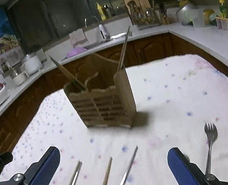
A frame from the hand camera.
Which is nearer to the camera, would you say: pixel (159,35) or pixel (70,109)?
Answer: pixel (70,109)
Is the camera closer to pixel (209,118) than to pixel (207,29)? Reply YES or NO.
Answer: YES
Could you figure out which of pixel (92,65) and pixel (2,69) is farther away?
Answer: pixel (2,69)
